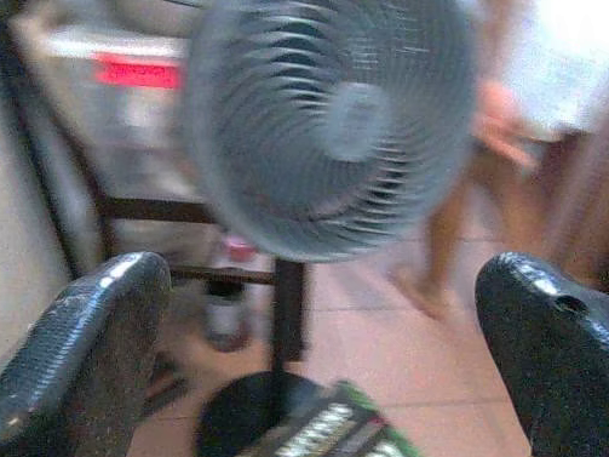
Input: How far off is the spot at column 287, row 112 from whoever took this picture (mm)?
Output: Somewhere near 351 mm.
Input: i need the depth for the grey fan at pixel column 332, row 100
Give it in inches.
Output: The camera is 14.1 in from the grey fan at pixel column 332, row 100.
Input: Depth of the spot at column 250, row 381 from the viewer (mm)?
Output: Around 910 mm.
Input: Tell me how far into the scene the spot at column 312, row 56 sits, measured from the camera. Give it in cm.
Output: Somewhere near 34.3 cm.
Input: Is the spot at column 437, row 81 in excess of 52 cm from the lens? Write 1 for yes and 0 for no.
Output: 0
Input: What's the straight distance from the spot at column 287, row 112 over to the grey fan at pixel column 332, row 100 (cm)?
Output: ~3.4 cm
